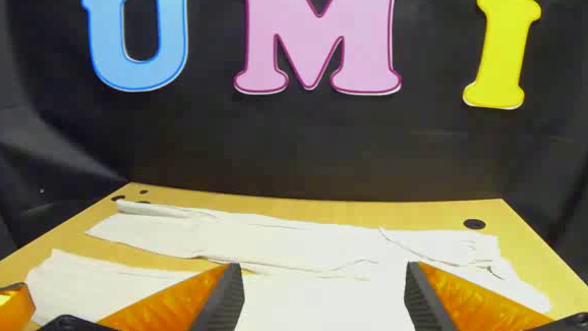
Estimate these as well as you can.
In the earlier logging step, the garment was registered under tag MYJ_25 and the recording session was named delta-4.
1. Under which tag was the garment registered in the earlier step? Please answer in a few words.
Tag MYJ_25
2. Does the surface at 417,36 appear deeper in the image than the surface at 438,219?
no
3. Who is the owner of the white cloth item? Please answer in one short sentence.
The photo does not show who owns the white cloth item, so I cannot tell.
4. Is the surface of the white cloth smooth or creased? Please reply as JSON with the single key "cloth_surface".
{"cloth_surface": "creased"}
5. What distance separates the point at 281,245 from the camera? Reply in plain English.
The point at 281,245 appears at a camera distance of 60.2 centimeters.
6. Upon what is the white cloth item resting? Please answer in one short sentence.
The white cloth item is resting on a yellowish-tan table.
